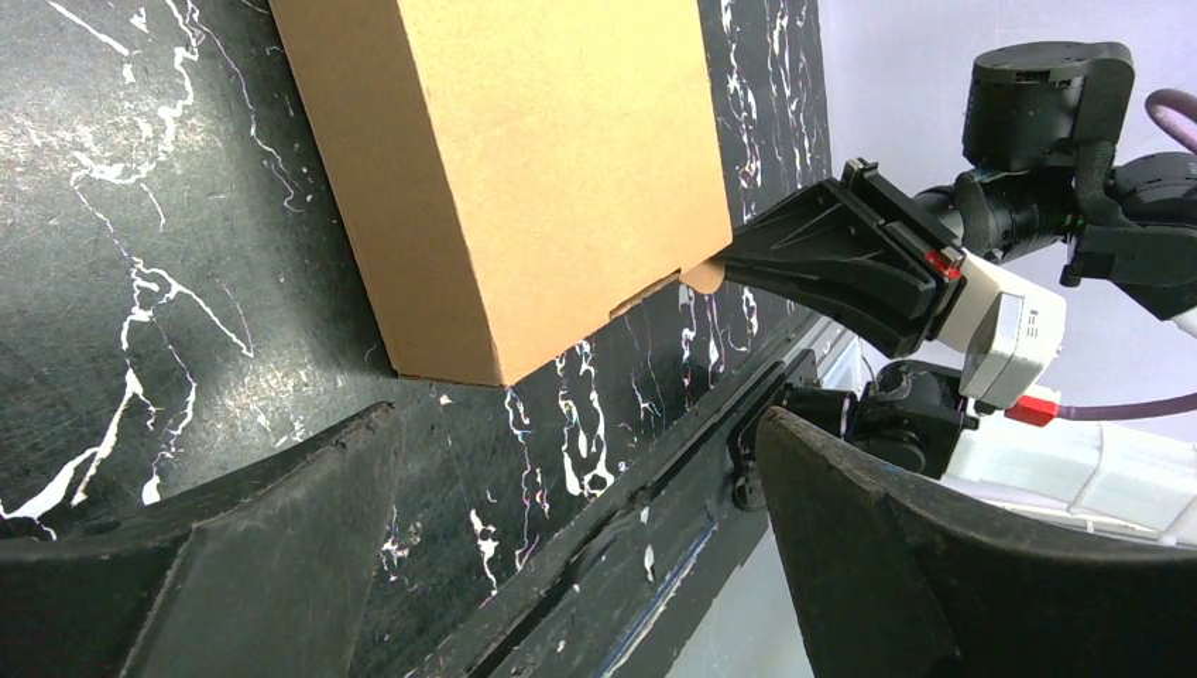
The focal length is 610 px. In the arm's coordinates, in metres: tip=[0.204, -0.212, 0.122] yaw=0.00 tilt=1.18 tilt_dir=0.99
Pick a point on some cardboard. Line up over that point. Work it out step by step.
Cardboard: pixel (513, 113)
Where the gripper would land: (330, 395)
Offset right in the image: about 0.027 m
Offset up in the image: about 0.094 m
Image right, in the arm's axes = (cos(yaw), sin(yaw)) = (cos(0.00), sin(0.00)) = (1.000, 0.000)
Image up, in the arm's axes = (-sin(yaw), cos(yaw)) = (0.000, 1.000)
Move = offset right * image right + offset up * image up = 0.027 * (1.000, 0.000) + 0.094 * (0.000, 1.000) = (0.027, 0.094) m
Goal = tip + move = (0.204, -0.212) + (0.027, 0.094) = (0.231, -0.118) m
Length of the move = sqrt(0.027^2 + 0.094^2) = 0.098 m
Lined up before moving (within 0.02 m)? 0.098 >= 0.02, so no
